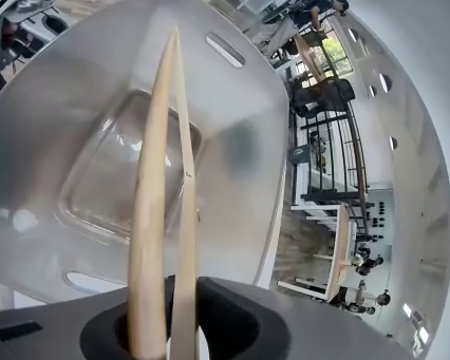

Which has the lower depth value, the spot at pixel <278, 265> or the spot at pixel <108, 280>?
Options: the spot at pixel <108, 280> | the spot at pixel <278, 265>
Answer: the spot at pixel <108, 280>
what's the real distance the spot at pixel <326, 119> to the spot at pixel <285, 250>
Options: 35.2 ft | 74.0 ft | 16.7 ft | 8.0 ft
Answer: 8.0 ft
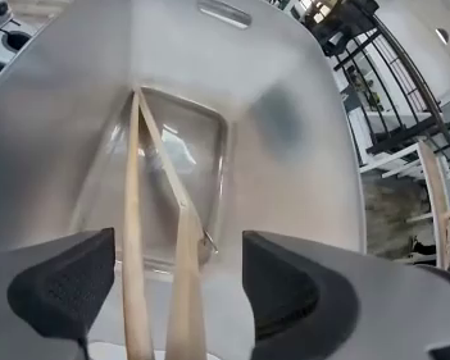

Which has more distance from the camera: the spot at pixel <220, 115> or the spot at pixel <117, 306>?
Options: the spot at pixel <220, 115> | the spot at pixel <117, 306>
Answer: the spot at pixel <220, 115>
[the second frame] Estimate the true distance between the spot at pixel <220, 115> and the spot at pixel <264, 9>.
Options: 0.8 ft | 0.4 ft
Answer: 0.8 ft
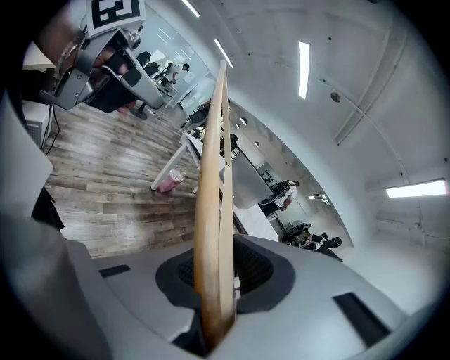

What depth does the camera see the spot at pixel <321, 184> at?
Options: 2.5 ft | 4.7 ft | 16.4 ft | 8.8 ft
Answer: 8.8 ft
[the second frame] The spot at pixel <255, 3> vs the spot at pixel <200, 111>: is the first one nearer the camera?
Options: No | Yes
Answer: Yes
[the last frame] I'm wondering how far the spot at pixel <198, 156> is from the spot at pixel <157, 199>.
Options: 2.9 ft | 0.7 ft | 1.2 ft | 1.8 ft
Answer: 2.9 ft
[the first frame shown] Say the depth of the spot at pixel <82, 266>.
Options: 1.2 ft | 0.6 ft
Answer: 0.6 ft
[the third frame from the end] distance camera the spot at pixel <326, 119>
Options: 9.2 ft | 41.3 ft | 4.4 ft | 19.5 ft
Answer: 9.2 ft
